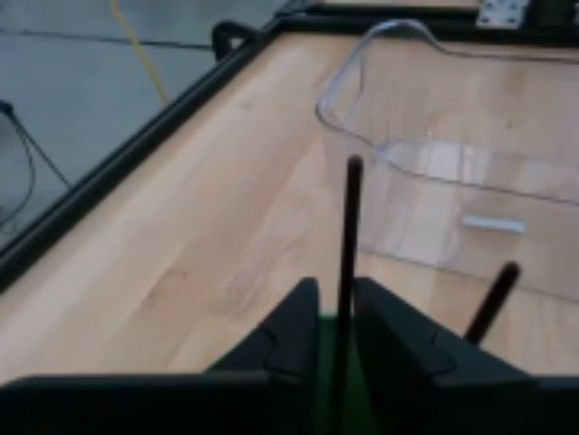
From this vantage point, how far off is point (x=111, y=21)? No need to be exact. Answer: Around 3530 mm
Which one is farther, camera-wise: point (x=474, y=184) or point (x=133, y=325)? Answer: Point (x=474, y=184)
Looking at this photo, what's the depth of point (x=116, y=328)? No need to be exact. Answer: Around 269 mm
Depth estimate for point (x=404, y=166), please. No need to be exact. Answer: Around 359 mm
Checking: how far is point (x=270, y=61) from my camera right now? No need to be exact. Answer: Around 550 mm
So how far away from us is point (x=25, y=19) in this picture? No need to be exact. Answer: Around 3830 mm
